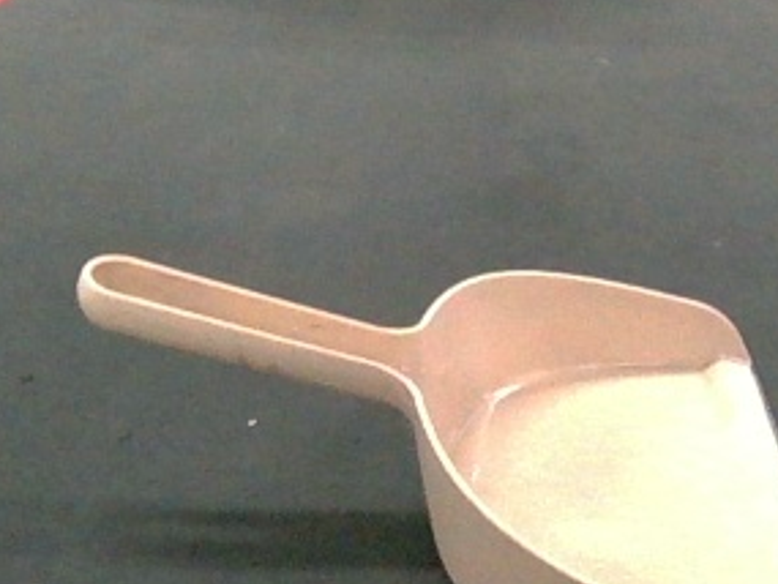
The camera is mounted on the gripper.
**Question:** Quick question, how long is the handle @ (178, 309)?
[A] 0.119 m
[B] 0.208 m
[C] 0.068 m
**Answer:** A

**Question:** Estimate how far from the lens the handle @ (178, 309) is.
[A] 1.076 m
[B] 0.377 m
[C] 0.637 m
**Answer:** B

